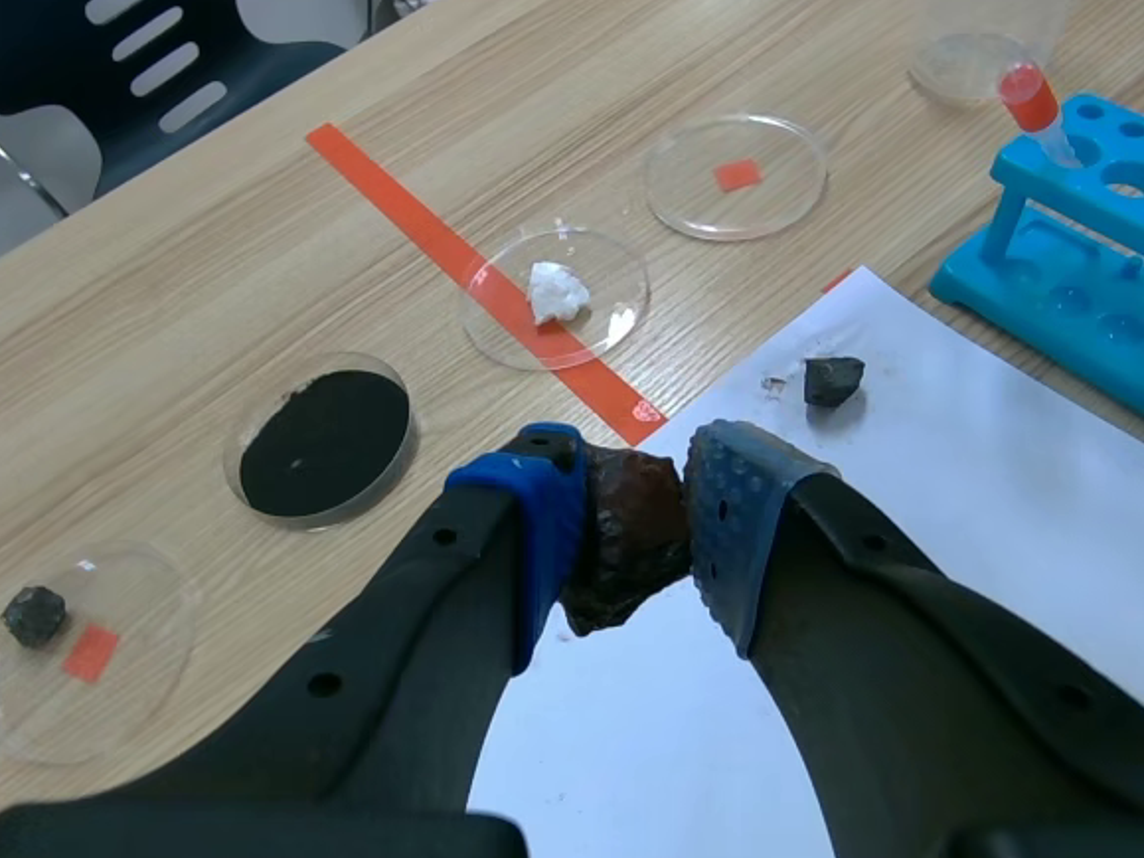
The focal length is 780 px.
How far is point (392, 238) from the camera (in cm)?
42.5
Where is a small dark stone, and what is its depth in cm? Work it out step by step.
Position in the image: (832, 380)
Opposite edges: (805, 382), (860, 382)
Apparent size = 860 - 805 = 55 px
Actual size ≈ 2.1 cm
Depth = focal length · actual size / apparent size = 780 · 2.1 / 55 = 29.8 cm
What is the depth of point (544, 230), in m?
0.408
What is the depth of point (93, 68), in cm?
95.0
